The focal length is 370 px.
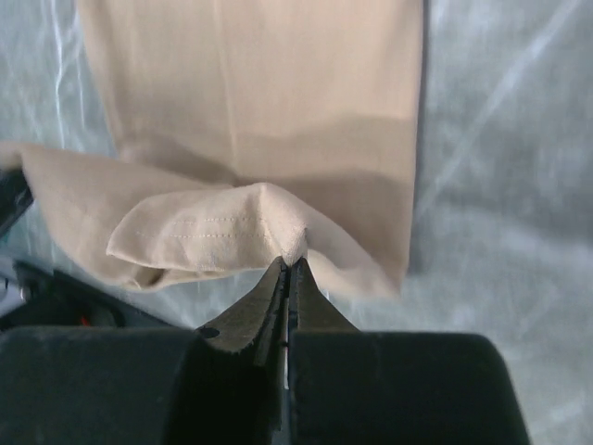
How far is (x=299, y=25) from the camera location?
176 mm

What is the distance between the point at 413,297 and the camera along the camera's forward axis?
0.696ft

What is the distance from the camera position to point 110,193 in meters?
0.20

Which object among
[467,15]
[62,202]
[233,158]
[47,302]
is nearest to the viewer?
[467,15]

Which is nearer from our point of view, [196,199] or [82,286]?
[196,199]

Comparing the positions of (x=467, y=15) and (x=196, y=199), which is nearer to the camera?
(x=467, y=15)

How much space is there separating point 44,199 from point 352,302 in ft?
0.62

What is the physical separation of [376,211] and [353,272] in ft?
0.13

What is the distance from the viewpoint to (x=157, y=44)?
0.722ft

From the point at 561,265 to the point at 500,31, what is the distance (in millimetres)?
107

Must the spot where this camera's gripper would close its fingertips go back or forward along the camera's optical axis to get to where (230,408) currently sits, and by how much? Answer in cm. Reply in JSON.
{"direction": "back", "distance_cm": 9.8}

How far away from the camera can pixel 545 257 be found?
0.552 feet

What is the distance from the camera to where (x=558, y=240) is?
163mm

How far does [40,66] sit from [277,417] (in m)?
0.34

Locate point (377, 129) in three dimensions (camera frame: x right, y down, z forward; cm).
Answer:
(3.6, -4.5, 18.0)

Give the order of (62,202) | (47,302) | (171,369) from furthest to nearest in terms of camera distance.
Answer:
(47,302) > (62,202) > (171,369)

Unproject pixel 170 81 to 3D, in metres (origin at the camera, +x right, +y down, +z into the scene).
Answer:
(-0.085, -0.088, 0.229)

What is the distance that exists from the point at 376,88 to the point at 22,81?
0.31 meters

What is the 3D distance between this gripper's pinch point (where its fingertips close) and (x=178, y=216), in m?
0.07

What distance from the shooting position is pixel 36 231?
16.48 inches

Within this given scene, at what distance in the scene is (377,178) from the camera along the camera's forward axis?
0.19 m

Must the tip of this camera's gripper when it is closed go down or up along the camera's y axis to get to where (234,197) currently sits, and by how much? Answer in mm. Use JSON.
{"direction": "up", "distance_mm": 29}

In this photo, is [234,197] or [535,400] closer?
[234,197]

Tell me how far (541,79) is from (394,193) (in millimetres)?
79

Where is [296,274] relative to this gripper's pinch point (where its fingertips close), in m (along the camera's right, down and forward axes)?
(0.003, -0.001, -0.028)

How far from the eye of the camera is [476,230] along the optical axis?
0.18 m

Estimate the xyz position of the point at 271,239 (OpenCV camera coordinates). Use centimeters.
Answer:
(-1.4, 0.8, 16.0)
